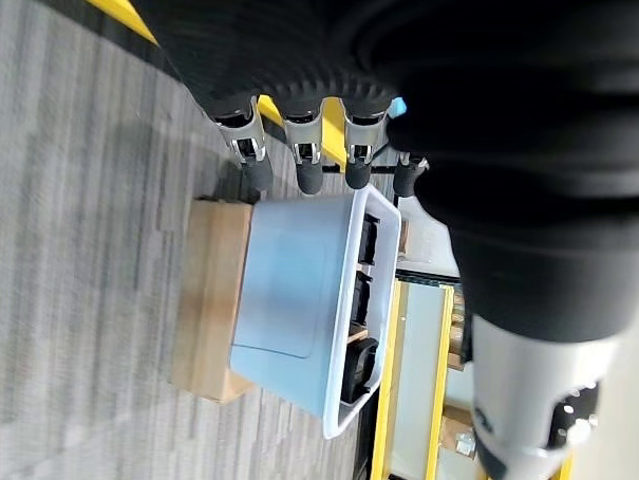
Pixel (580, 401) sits 67 millimeters from the camera.
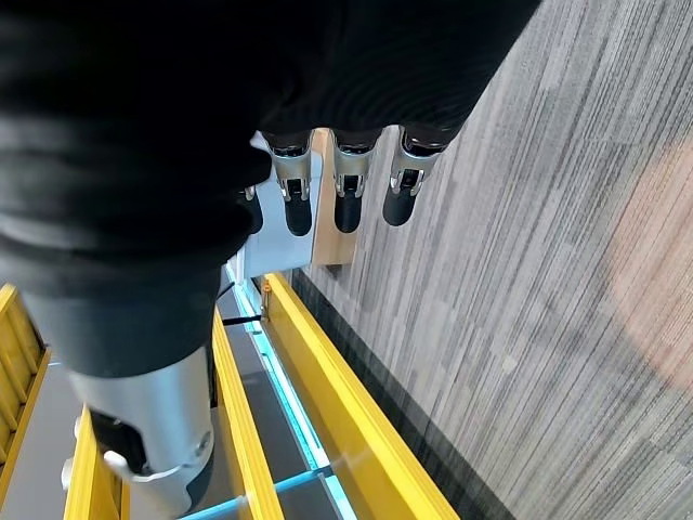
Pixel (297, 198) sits 179 millimeters from the camera.
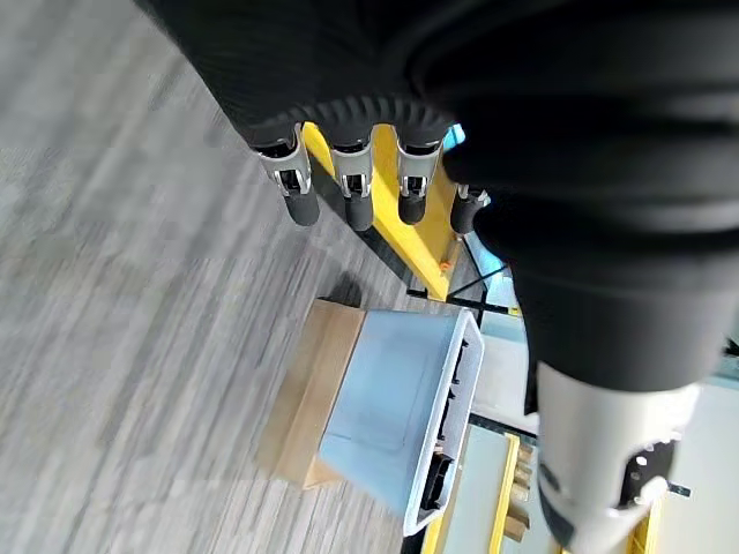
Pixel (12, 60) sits 381 millimeters from the camera.
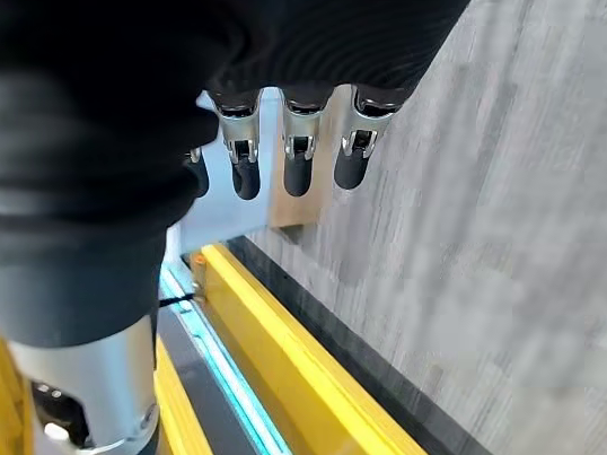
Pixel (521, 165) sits 540 millimeters from the camera.
